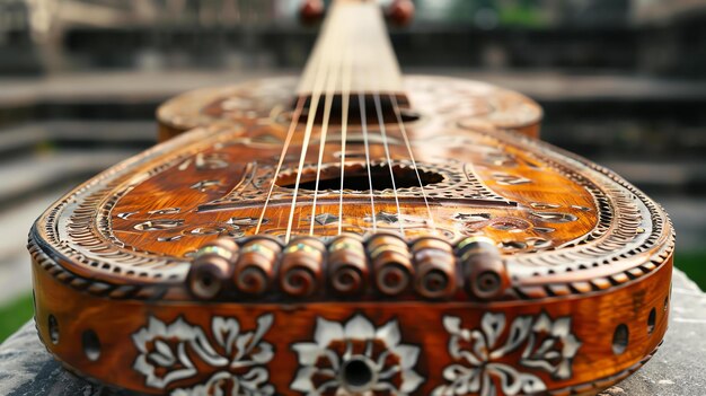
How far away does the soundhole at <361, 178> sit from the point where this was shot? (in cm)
67.2 centimetres
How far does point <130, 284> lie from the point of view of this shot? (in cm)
50.2 centimetres
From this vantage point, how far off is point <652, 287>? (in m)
0.526 metres
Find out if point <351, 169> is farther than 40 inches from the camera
no
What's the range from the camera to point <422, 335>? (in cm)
49.3 centimetres
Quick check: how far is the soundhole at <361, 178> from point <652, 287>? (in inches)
8.0 inches
